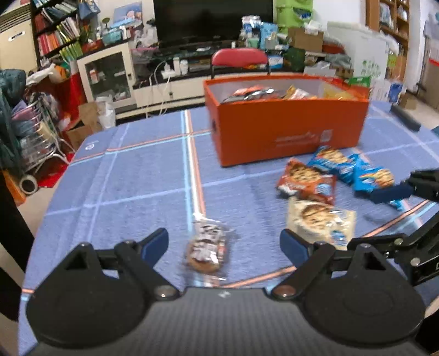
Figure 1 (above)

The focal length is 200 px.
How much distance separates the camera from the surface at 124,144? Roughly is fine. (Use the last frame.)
approx. 41 centimeters

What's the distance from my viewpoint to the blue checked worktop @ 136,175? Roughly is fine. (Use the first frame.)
approx. 33 centimeters

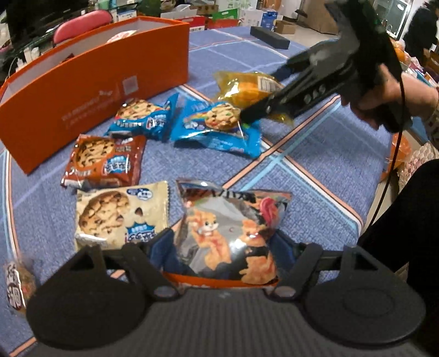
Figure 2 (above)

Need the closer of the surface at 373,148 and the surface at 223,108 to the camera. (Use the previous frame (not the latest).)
the surface at 223,108

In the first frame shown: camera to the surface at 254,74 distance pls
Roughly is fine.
approx. 142 centimeters

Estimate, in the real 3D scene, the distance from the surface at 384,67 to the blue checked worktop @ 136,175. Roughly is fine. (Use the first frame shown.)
approx. 250 centimeters

